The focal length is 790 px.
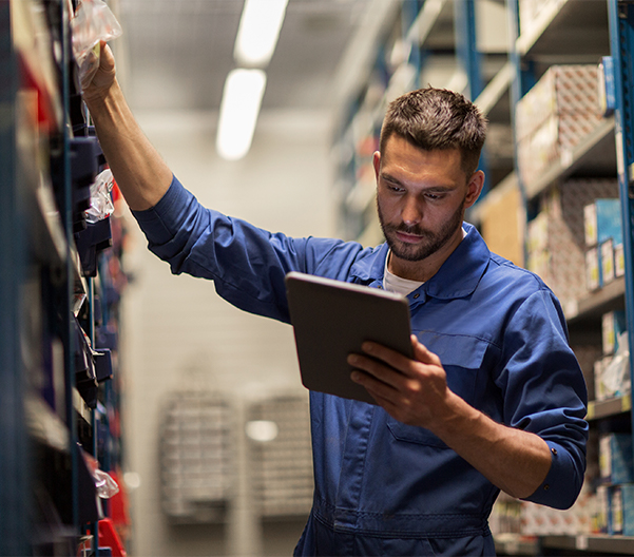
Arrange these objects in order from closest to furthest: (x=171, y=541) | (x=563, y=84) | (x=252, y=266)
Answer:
1. (x=252, y=266)
2. (x=563, y=84)
3. (x=171, y=541)

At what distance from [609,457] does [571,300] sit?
75cm

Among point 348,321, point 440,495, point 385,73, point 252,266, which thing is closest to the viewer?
point 348,321

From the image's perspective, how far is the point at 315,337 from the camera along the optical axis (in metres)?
1.58

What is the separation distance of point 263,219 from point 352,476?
310 inches

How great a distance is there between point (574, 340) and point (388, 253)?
78.7 inches

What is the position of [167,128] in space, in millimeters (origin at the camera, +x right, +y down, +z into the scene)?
(-1844, -1850, 9664)

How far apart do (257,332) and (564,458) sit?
7.69 metres

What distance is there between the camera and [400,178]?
1909mm

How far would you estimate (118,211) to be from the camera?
3670mm

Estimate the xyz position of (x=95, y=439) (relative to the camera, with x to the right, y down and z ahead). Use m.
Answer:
(-0.62, 0.45, 2.20)

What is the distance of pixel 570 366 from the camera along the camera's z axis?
183 centimetres

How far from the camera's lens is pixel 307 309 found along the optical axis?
5.06 ft

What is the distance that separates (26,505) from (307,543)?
1.13 metres

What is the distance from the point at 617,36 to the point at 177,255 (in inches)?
70.3

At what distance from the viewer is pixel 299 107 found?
9.73m

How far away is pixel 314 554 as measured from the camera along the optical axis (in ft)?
6.37

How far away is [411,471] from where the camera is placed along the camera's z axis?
1827 mm

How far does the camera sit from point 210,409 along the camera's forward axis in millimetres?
8625

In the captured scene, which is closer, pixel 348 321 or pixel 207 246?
pixel 348 321

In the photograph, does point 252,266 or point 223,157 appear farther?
point 223,157

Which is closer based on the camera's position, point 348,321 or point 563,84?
point 348,321

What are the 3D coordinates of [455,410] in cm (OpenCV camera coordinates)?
(27, 26, 154)
